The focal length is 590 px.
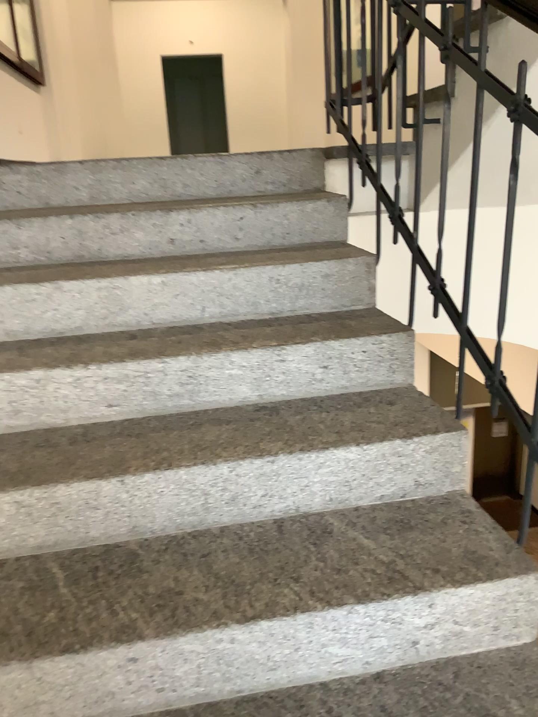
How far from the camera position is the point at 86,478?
1226 millimetres

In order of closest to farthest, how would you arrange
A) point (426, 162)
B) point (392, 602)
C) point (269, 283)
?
point (392, 602) → point (269, 283) → point (426, 162)

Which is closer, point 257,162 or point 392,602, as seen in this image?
point 392,602

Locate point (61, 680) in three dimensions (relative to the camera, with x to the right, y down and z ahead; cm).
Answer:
(-35, 56, 100)

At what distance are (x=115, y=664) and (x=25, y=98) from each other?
465 centimetres

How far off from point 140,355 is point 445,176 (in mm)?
1352

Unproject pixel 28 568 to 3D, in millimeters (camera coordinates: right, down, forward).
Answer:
(-482, 438, 1195)

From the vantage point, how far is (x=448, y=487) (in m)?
1.37

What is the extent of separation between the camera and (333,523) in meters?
1.29

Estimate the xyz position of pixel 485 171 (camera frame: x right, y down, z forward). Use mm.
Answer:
(759, -629, 2080)

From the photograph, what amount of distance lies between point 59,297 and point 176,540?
815mm

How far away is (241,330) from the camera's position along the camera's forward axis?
1680mm

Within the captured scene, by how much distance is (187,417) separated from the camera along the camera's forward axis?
1.49 meters

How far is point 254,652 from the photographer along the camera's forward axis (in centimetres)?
105

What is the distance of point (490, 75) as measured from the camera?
1.29 meters

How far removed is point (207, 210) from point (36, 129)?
138 inches

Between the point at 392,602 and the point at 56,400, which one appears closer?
the point at 392,602

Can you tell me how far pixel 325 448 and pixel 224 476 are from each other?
0.23m

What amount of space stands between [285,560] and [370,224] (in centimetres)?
147

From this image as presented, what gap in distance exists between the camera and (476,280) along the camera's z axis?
2418mm

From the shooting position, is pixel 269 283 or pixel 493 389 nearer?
pixel 493 389

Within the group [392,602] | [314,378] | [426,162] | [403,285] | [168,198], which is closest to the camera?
[392,602]

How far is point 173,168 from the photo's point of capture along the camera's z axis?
2.26m
